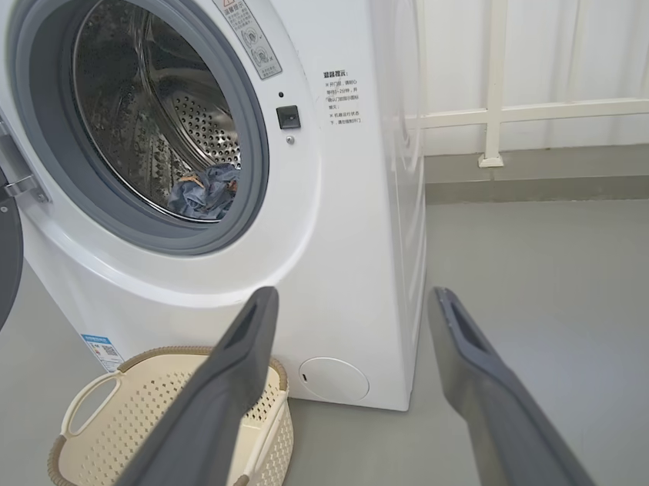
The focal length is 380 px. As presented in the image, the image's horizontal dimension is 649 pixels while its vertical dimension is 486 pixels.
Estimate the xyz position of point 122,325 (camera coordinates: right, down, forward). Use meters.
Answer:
(-0.304, 0.126, 0.582)

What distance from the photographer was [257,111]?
0.36 m

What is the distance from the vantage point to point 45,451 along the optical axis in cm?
59.4

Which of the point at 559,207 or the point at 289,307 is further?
the point at 559,207

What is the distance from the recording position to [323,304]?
0.45m

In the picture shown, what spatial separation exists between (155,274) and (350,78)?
1.232 ft

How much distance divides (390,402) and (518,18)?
929mm

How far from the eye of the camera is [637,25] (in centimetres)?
81.3

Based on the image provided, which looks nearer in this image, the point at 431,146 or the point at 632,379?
the point at 632,379

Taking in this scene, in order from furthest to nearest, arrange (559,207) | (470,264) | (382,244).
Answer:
(559,207) → (470,264) → (382,244)

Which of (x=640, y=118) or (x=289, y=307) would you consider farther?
(x=640, y=118)

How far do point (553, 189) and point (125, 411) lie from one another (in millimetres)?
1058

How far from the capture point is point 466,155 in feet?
3.52

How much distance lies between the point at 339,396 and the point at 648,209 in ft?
2.99

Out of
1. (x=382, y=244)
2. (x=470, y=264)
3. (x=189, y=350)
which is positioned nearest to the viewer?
(x=382, y=244)

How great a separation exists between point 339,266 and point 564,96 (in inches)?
35.19

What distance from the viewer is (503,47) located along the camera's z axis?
866 mm

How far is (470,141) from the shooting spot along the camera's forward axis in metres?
1.04

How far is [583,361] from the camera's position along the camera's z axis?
0.55 metres

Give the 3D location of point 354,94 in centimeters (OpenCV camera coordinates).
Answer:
(2.6, -12.5, 31.3)

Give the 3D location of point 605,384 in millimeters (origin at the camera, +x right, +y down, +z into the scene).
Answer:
(403, 203, 512)

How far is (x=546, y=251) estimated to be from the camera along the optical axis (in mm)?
805

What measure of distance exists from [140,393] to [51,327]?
1.605 feet
